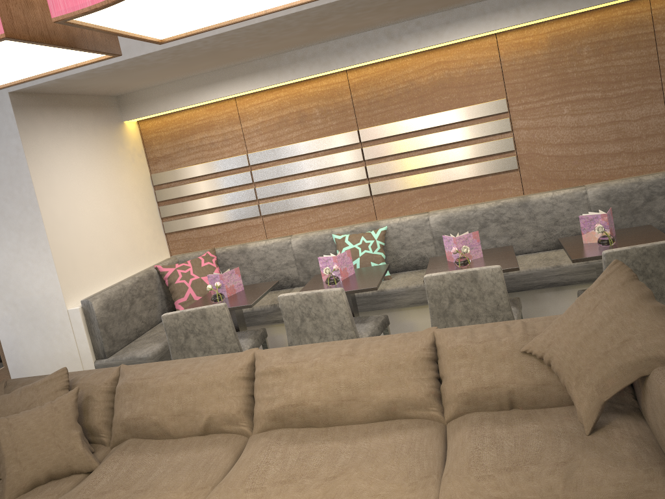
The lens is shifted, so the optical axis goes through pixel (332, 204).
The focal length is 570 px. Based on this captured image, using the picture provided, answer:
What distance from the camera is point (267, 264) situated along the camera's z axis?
174 inches

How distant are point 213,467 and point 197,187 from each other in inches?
110

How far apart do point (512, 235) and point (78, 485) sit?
9.67ft

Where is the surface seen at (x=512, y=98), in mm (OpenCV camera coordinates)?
(1251, -735, 3986)

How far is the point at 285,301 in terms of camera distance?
3.02 m

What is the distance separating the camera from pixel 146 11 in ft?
4.65

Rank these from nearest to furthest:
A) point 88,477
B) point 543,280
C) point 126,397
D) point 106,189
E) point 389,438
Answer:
point 389,438 → point 88,477 → point 126,397 → point 543,280 → point 106,189

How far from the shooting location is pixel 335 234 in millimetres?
4248

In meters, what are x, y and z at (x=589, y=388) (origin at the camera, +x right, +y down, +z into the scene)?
(0.83, 0.60, 1.86)

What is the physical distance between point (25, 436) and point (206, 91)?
106 inches

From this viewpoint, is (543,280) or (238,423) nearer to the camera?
(238,423)

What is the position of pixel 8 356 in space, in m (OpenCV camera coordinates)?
(-2.12, 0.99, 3.75)

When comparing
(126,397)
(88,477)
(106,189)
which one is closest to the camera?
(88,477)

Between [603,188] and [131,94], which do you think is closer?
[603,188]

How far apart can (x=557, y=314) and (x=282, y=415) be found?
2.16m

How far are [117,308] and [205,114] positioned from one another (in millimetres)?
1644

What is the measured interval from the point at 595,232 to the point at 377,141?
1686mm

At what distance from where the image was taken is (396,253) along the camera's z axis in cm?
417

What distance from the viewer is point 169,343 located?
126 inches

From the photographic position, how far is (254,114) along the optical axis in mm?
4441

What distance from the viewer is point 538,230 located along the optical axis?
12.8ft

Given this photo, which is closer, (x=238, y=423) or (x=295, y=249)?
(x=238, y=423)

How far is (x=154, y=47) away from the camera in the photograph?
125 inches
